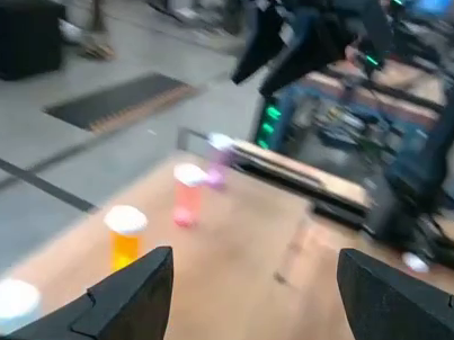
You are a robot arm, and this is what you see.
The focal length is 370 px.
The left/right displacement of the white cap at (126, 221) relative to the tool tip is 0.093 m to the left.
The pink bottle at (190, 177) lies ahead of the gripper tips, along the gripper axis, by 0.256 m.
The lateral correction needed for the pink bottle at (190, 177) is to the left.
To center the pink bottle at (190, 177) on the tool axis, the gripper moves 0.050 m to the left and 0.046 m down.
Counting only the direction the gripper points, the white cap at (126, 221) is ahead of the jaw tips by 0.172 m.
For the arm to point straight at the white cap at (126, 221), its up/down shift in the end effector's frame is 0.058 m down.
